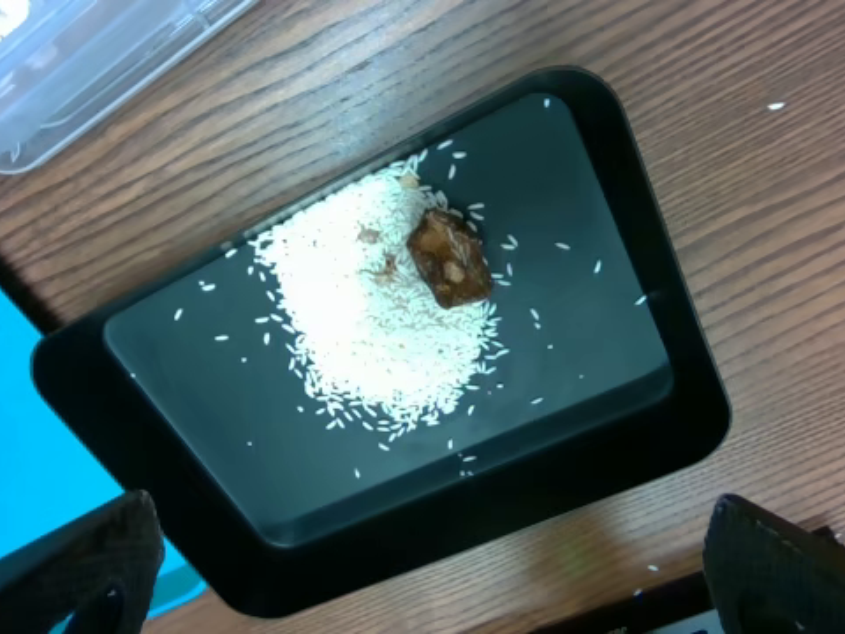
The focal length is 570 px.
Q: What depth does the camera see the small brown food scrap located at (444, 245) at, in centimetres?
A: 24cm
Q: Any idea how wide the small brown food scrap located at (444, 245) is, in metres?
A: 0.03m
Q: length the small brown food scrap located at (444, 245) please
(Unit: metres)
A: 0.04m
